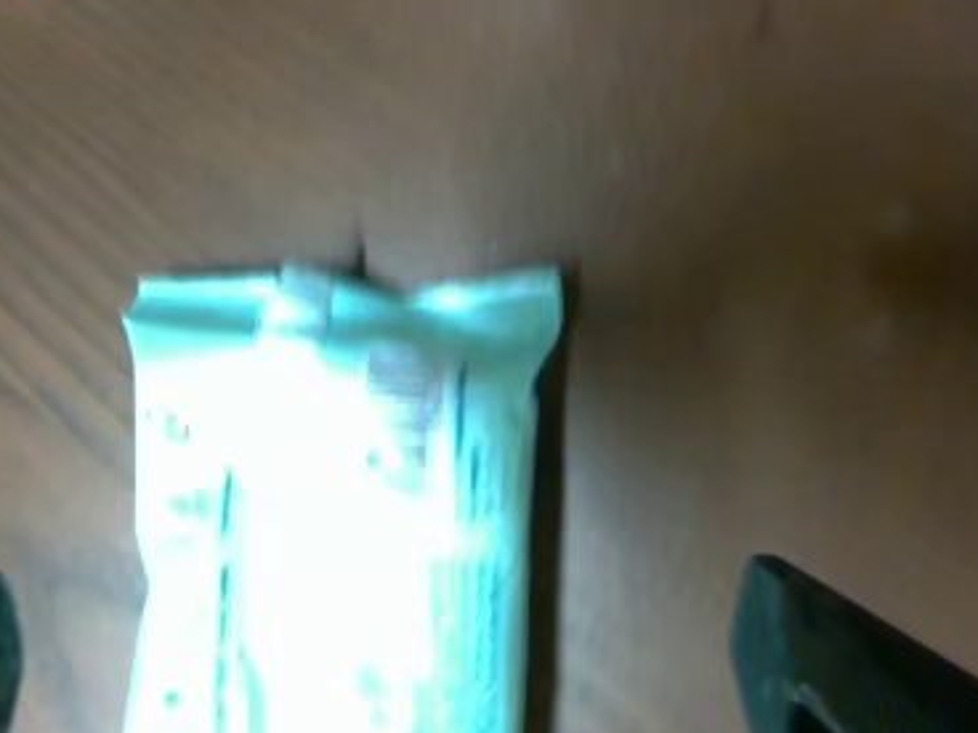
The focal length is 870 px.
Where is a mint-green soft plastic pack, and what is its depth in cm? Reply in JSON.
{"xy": [330, 394], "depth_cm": 15.4}
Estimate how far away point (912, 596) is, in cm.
13.9
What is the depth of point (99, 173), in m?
0.191
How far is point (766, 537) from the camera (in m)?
0.146
